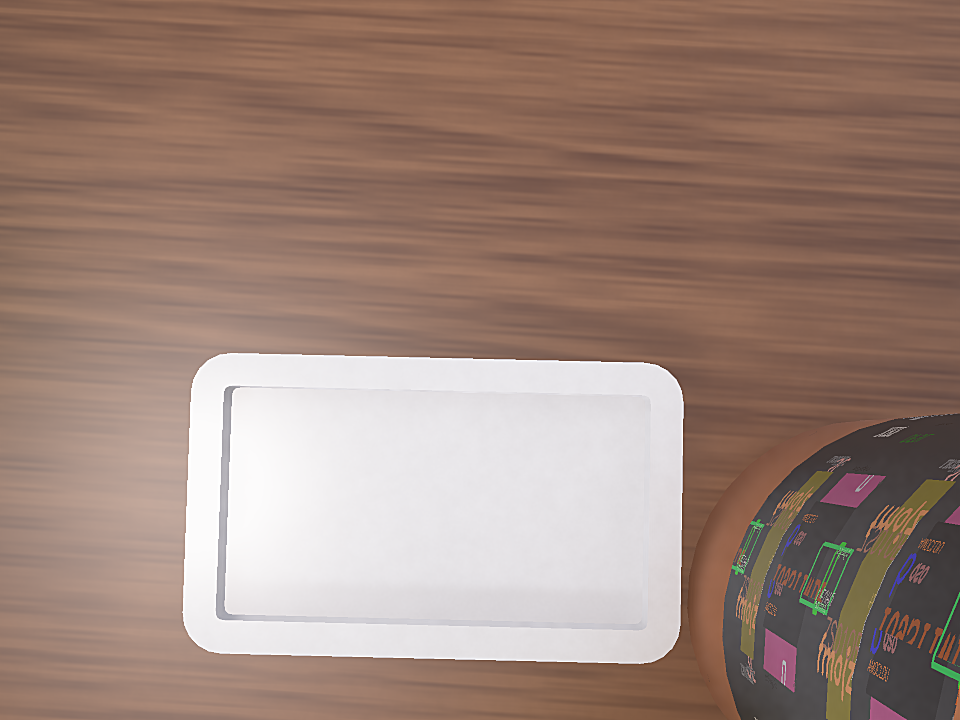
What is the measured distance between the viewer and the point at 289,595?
0.265m

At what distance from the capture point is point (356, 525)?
0.266 meters

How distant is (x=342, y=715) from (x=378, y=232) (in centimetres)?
10.0

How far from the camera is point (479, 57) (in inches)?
10.84

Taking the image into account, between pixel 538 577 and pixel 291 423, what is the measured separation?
60mm

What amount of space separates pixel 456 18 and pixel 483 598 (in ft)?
0.399

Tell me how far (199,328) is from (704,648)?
4.76 inches

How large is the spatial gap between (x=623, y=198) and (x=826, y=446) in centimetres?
7.3

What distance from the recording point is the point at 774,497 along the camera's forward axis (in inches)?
8.83

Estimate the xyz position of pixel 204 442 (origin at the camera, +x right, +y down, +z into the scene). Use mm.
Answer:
(-55, 16, 258)

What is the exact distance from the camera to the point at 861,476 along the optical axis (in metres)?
0.187

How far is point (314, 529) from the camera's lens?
0.872 feet

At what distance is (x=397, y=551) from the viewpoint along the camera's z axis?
0.871ft

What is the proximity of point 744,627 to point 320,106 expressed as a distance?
0.457 feet

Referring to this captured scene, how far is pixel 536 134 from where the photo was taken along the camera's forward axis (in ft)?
0.900

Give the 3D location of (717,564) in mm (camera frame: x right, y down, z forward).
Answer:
(44, 38, 242)

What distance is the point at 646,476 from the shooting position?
26.3 cm

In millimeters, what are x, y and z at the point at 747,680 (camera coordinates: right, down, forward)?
(43, 51, 208)
